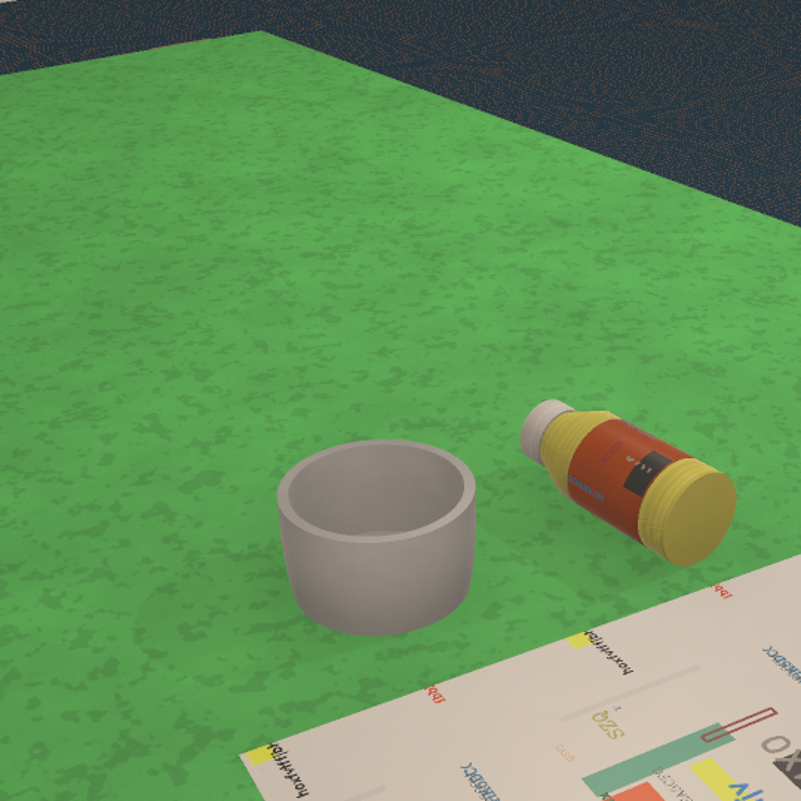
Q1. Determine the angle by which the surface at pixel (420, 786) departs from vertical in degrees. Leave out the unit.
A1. 90

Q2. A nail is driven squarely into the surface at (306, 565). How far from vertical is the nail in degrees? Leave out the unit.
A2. 88

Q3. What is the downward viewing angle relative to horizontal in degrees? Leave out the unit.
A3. 28

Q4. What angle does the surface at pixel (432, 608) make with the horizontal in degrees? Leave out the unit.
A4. 83

